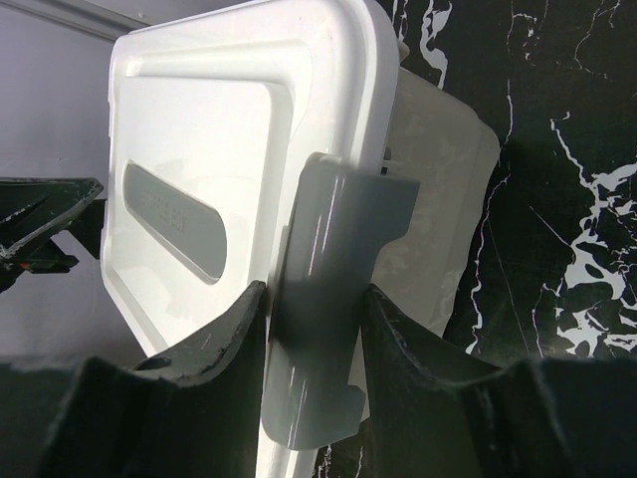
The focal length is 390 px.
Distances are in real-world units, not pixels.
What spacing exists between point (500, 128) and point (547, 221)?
0.215 feet

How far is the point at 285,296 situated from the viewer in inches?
5.28

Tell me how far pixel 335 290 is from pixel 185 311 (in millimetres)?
122

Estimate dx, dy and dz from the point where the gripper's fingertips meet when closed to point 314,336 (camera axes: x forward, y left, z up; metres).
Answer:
(-0.018, 0.001, -0.012)

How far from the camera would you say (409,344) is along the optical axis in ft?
0.28

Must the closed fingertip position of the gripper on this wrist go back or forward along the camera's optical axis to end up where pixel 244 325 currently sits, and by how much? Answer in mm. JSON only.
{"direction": "back", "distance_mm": 50}

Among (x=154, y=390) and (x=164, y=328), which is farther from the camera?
(x=164, y=328)

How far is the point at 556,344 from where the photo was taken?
0.22 m

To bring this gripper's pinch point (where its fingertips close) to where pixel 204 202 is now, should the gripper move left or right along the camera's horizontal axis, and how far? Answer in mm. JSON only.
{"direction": "left", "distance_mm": 56}

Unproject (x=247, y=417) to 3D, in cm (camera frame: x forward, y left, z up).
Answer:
(9.3, 1.8, -4.2)

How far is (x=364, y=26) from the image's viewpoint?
0.12 metres

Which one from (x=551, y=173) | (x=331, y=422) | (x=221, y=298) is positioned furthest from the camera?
(x=551, y=173)

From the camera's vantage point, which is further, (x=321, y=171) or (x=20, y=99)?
(x=20, y=99)

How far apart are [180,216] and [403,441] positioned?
0.18 meters

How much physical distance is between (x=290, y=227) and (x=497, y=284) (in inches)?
6.55

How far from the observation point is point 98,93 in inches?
19.70

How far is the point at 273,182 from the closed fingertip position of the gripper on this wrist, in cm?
4.6

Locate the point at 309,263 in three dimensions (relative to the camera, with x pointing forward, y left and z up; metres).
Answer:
(0.127, 0.004, -0.007)

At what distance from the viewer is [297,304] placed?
0.13m

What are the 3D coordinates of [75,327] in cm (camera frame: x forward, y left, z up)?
(52.4, 33.6, -11.4)

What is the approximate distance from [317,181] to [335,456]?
12.01 inches

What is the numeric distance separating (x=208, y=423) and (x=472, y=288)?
226 millimetres

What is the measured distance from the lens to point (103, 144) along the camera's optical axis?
0.51 metres

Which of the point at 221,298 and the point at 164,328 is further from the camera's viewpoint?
the point at 164,328

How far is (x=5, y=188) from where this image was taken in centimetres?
29.0

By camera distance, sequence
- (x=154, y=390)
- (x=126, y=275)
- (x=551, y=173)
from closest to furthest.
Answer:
(x=154, y=390) < (x=551, y=173) < (x=126, y=275)

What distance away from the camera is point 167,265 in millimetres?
235
